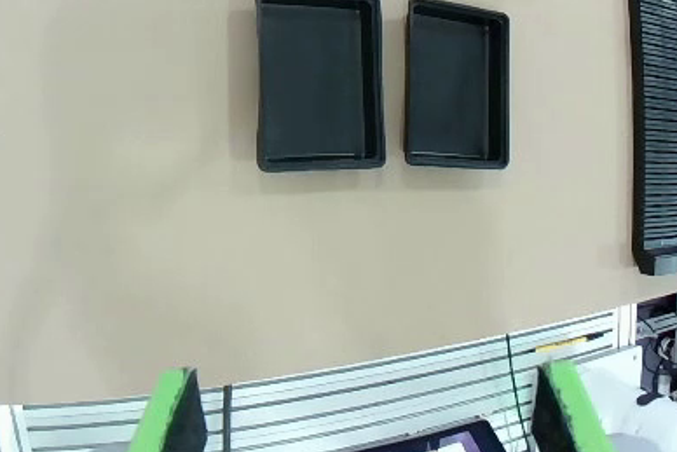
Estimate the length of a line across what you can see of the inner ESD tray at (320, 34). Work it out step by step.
Physical size: about 12.9 cm
Edge pixels: (259, 77), (380, 76)
Size in the image = sqrt((380 - 259)^2 + (77 - 76)^2) = 121 px
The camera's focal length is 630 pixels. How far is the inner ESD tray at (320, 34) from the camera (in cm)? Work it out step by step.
Distance = focal length * physical size / size in the image = 630 * 12.9 / 121 = 67.2 cm
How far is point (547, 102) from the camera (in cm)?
79.2
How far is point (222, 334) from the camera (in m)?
0.63
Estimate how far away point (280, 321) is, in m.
0.66
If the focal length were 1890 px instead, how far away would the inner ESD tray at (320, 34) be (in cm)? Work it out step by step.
Distance = focal length * physical size / size in the image = 1890 * 12.9 / 121 = 201.5 cm
